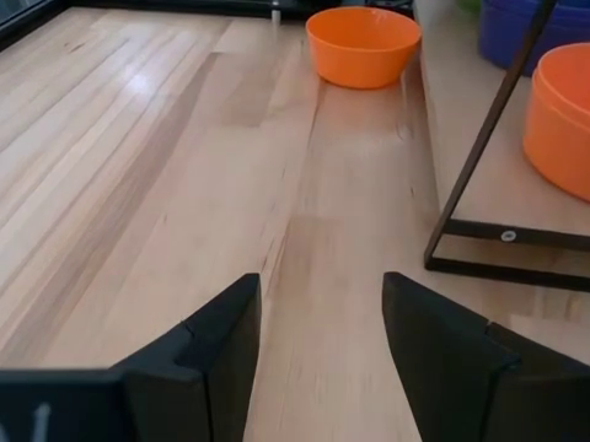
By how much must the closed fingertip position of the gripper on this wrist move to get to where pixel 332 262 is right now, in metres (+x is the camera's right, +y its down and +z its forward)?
(0.016, 0.006, 0.148)

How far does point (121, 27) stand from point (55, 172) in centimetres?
30.4

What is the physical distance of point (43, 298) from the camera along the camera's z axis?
0.233 metres

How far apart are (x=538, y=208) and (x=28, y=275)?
12.22 inches

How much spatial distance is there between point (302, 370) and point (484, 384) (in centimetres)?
15.7

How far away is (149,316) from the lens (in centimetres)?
22.7

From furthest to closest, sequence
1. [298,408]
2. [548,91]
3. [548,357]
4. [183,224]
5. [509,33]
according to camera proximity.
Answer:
[509,33], [183,224], [548,91], [298,408], [548,357]

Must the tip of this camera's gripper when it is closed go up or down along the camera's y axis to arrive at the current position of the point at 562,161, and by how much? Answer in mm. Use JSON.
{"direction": "up", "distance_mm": 54}

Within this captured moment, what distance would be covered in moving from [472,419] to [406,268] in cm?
19.4

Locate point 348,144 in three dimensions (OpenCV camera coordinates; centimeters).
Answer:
(4.6, -6.7, 34.8)

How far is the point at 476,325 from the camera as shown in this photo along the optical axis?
0.244ft

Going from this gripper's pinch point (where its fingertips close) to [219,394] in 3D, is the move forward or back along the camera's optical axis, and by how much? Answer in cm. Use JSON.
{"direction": "back", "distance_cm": 4.6}

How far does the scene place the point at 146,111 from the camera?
1.247 ft

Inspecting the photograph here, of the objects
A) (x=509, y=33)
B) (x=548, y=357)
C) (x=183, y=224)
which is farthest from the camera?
(x=509, y=33)

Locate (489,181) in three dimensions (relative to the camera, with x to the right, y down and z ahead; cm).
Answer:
(12.0, -2.5, 24.7)

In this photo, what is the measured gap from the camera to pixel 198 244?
265 millimetres

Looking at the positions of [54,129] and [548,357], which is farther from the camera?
[54,129]

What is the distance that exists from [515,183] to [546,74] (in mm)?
71

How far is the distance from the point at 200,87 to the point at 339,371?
323mm

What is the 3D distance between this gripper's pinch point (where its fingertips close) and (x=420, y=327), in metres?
0.032

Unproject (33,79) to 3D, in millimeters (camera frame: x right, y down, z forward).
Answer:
(-281, -153, 421)

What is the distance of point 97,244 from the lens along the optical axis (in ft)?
0.862

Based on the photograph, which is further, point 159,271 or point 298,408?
point 159,271

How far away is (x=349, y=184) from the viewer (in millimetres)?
311

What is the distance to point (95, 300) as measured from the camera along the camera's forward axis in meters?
0.233

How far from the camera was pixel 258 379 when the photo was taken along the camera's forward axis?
0.666ft

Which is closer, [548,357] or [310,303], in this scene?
[548,357]
